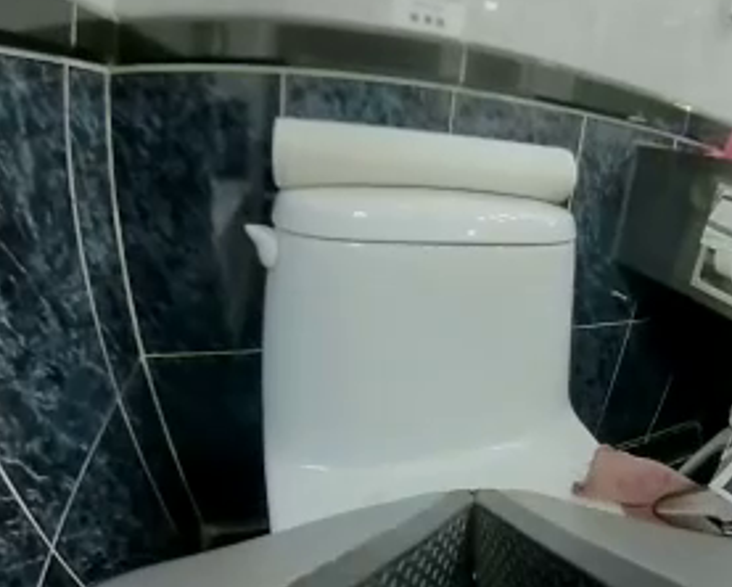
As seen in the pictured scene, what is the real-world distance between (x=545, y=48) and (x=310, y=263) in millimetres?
465

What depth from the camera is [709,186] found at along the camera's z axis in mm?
433

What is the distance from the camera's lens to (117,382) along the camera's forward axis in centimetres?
51.7

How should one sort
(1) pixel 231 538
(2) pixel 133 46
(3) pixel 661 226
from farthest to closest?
(1) pixel 231 538 → (3) pixel 661 226 → (2) pixel 133 46

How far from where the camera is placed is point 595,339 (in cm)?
73.5

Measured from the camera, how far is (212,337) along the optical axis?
0.617 metres

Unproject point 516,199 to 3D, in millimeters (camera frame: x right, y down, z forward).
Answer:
(198, -128, 501)

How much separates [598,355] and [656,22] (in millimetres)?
672

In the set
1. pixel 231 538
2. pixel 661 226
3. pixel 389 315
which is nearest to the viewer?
pixel 389 315

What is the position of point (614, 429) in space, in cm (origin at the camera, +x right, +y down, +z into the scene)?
(62.8, 36.5, 87.4)

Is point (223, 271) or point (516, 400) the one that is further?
point (223, 271)

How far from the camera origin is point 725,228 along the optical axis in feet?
1.347

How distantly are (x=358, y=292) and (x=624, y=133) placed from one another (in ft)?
1.786

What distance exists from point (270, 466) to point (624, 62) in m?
0.795

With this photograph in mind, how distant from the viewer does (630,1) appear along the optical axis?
18.38 inches

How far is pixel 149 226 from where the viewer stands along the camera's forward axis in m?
0.539

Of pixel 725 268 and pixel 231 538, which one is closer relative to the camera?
pixel 725 268

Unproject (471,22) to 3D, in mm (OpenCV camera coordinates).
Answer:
(128, -376, 476)

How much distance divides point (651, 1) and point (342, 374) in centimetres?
75.8

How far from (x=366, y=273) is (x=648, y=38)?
62.8cm

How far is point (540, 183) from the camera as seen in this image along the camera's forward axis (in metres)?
0.509

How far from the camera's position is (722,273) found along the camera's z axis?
41.8 centimetres

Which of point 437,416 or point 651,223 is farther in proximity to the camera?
point 651,223
